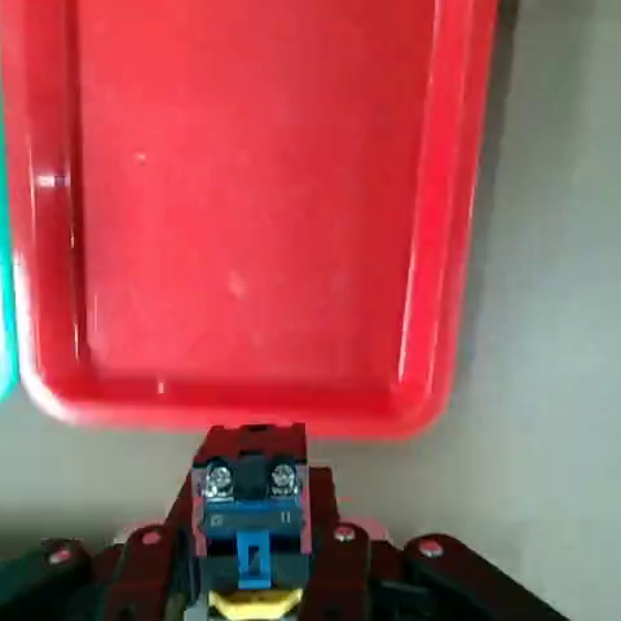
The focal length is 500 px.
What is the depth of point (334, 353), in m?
0.327
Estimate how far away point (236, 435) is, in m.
0.145
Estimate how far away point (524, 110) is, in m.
0.299
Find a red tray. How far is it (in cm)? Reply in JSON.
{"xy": [242, 174], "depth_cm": 30.6}
